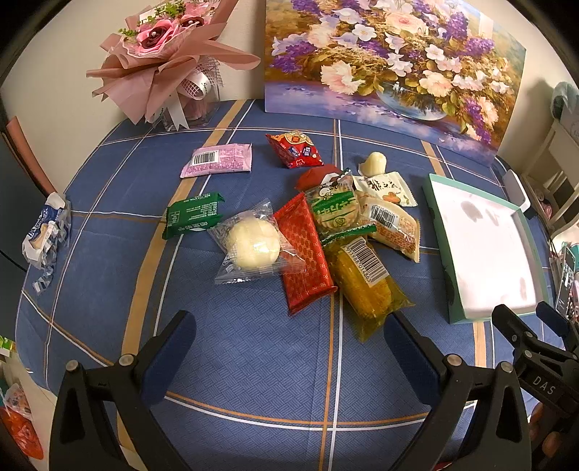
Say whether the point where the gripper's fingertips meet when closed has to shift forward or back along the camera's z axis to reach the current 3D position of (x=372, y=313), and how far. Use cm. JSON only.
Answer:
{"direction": "forward", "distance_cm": 6.1}

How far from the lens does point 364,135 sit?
37.4cm

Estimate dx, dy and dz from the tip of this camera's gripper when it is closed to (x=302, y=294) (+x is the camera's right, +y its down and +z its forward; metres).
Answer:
(0.014, 0.010, 0.082)

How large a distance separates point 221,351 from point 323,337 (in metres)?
0.10

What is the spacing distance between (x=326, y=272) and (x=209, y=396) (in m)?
0.17

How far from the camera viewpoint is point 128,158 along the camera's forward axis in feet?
1.16

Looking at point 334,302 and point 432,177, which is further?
point 432,177

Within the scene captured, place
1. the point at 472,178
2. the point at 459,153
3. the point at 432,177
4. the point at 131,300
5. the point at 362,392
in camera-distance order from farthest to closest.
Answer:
the point at 459,153 → the point at 472,178 → the point at 432,177 → the point at 131,300 → the point at 362,392

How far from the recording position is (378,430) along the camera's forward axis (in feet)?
0.51

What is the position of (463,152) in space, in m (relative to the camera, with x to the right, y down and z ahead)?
(0.418, -0.230, 0.372)

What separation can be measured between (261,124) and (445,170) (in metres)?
0.38

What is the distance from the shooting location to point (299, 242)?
22.8 cm

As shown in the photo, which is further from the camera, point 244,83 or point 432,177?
point 244,83

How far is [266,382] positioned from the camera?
0.611 feet

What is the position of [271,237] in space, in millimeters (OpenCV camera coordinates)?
(-17, -11, 221)

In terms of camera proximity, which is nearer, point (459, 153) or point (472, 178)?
point (472, 178)

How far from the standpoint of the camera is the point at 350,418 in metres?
0.17

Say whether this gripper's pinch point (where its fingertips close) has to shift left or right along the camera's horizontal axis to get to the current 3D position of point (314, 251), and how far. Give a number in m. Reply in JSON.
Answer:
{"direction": "right", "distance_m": 0.025}

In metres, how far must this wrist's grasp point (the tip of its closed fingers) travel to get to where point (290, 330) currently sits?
0.09

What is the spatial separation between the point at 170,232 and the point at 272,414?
0.23 meters

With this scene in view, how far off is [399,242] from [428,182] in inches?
5.39

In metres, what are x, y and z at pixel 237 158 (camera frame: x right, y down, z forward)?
(-0.072, -0.128, 0.293)

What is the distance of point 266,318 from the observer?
8.54 inches

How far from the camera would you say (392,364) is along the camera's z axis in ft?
0.63

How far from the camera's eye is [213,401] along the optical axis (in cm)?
17.3

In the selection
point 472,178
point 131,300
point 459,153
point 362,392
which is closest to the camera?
point 362,392

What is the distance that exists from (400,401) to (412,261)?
0.17 m
